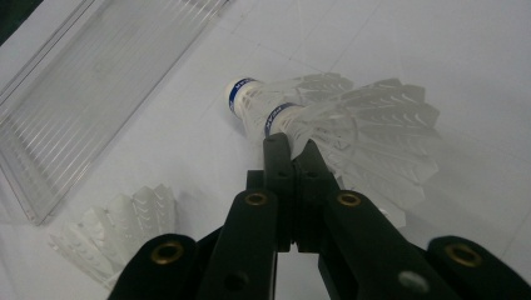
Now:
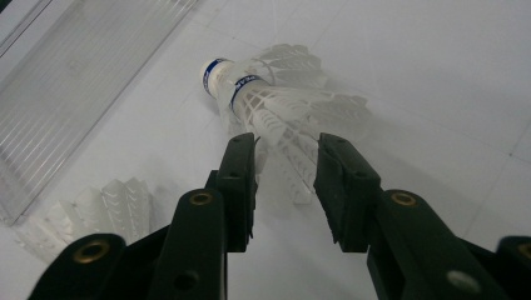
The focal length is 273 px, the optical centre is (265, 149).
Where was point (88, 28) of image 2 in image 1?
[114, 32]
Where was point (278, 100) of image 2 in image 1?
[309, 111]
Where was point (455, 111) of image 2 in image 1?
[491, 126]
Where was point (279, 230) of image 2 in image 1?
hidden
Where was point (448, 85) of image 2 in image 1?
[484, 99]
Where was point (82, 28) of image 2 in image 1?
[108, 32]
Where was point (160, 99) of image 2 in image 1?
[185, 104]
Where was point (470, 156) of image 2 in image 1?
[507, 174]
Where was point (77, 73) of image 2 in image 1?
[102, 76]
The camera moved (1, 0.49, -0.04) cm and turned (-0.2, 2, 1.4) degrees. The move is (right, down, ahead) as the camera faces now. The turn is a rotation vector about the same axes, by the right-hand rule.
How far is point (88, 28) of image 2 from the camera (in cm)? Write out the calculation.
Match in image 1: (114, 32)
Lens distortion: small
Without the rotation = (114, 32) rotated by (0.2, -2, -1.4) degrees = (98, 32)
Disparity in x = 98 - 88 = 10 px
Pixels from centre = 98 - 265 = -167 px
Depth = (focal length * move right - pixels from centre * move ahead) / disparity = (273 * 1 - (-167) * (-0.04)) / 10 = (273 - 6.68) / 10 = 266.32 / 10 = 26.6 cm
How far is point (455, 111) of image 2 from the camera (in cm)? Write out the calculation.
Match in image 1: (491, 126)
Lens distortion: small
Without the rotation = (491, 126) rotated by (0.2, -2, -1.4) degrees = (475, 120)
Disparity in x = 475 - 455 = 20 px
Pixels from centre = 475 - 265 = 210 px
Depth = (focal length * move right - pixels from centre * move ahead) / disparity = (273 * 1 - 210 * (-0.04)) / 20 = (273 - (-8.4)) / 20 = 281.4 / 20 = 14.1 cm
